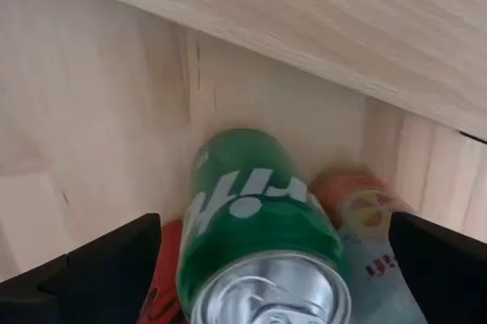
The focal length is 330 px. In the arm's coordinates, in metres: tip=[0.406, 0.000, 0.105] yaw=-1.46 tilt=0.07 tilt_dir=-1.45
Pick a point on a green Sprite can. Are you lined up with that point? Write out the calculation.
Green Sprite can: at (256, 232)
Spot straight below the gripper: (279, 223)
Gap right in the image ~ -0.008 m
Gap up in the image ~ 0.000 m
Image right, in the arm's axes = (cos(yaw), sin(yaw)) = (cos(-1.46), sin(-1.46)) = (0.111, -0.994)
Image up, in the arm's axes = (-sin(yaw), cos(yaw)) = (0.994, 0.111)
Move = gap right * image right + gap up * image up = -0.008 * (0.111, -0.994) + 0.000 * (0.994, 0.111) = (-0.001, 0.008) m
New position = tip + move = (0.406, 0.000) + (-0.001, 0.008) = (0.405, 0.008) m
Distance to move = sqrt((-0.001)**2 + 0.008**2) = 0.008 m
Lined up (within 0.02 m)? 0.008 < 0.02, so yes
